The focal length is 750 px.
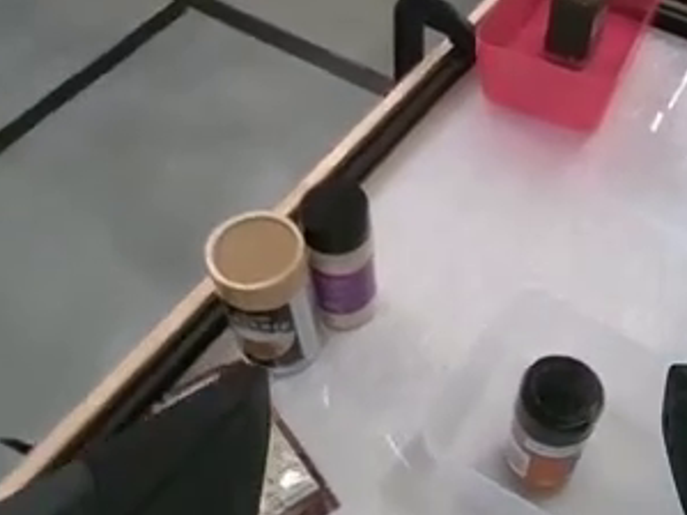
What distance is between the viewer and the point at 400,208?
1.990ft

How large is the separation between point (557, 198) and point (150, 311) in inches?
46.32

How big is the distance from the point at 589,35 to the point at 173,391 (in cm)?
45.8

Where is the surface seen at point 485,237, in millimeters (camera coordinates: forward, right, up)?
(581, 113, 15)

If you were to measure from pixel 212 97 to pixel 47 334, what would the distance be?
2.456ft

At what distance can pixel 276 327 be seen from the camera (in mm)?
468

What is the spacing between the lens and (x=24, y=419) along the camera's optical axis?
58.58 inches

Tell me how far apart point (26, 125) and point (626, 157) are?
173.6 centimetres

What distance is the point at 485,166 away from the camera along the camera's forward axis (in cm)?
62.5

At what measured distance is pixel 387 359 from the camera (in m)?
0.526

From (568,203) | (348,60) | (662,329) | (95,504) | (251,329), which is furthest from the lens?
(348,60)

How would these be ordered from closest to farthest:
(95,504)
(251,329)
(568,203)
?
(95,504), (251,329), (568,203)

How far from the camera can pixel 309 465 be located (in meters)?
0.479

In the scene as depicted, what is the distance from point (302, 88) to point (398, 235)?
146.2 cm

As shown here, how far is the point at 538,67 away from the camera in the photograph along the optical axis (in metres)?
0.612

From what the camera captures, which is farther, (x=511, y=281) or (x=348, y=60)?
(x=348, y=60)

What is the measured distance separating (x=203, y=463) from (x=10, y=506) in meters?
0.019

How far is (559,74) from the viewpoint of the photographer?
605 millimetres

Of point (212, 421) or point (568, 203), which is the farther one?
point (568, 203)

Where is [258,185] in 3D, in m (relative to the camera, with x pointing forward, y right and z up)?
(1.793, -0.197, 0.171)

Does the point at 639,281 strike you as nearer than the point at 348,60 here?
Yes

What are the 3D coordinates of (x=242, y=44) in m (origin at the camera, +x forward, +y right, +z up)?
(2.106, -0.276, 0.589)

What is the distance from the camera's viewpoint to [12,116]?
2.001m
